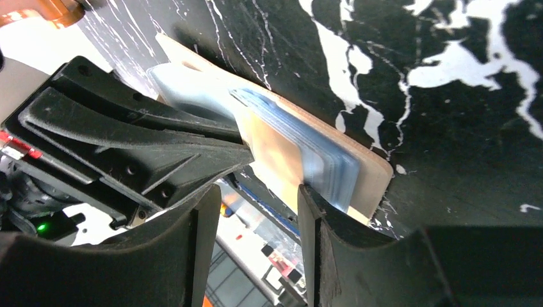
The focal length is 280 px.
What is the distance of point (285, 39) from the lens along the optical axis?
0.10 meters

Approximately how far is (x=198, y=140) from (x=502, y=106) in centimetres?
14.4

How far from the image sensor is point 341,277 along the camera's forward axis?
2.61 inches

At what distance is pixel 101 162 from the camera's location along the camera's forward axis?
0.16m

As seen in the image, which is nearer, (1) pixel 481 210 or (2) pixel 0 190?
(1) pixel 481 210

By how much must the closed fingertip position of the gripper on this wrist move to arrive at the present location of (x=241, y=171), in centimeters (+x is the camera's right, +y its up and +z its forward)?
(-2.8, -0.1, 18.0)

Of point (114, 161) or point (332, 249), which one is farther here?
point (114, 161)

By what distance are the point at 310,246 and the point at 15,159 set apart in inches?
6.14

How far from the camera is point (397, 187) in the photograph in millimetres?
108

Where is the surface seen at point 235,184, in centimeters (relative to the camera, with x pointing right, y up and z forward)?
(-5.2, -4.1, 40.1)

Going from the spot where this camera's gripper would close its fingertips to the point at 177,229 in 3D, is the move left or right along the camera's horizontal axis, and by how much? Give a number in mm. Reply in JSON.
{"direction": "left", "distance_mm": 21}

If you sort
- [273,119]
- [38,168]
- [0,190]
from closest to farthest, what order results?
[273,119] < [38,168] < [0,190]

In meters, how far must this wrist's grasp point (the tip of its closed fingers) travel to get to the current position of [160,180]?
0.07

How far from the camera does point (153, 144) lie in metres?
0.16

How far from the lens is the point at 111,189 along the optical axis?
0.19 meters

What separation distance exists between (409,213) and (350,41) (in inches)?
2.98

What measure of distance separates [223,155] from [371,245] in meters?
0.12

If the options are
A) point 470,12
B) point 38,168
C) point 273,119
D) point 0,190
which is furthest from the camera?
point 0,190

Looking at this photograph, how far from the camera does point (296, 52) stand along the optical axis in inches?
3.77

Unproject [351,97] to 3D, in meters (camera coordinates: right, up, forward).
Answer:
(0.026, 0.019, 0.091)

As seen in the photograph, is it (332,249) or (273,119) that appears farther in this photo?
(273,119)

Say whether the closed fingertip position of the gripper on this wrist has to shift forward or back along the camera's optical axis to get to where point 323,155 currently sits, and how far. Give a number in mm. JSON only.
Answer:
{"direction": "back", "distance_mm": 29}

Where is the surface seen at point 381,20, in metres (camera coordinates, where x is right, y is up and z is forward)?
(0.026, 0.032, 0.064)

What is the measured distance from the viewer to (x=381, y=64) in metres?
0.07

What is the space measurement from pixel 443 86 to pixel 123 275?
0.264 feet

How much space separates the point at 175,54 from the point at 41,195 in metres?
0.14

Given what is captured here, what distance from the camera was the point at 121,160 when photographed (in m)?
0.17
